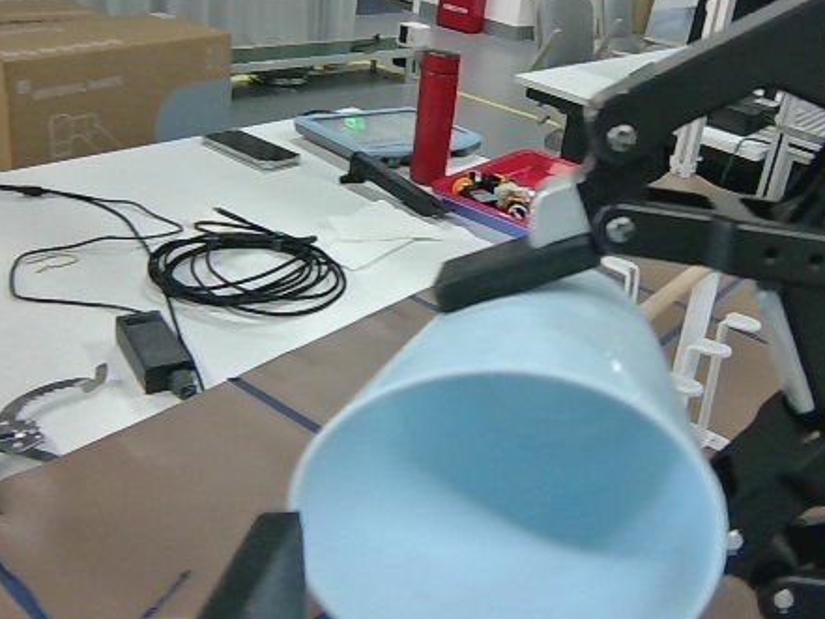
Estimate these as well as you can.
the blue cup at (511,498) axial distance ahead of gripper - 0.057 m
sideways alignment to the blue cup at (511,498) - 0.012 m to the left
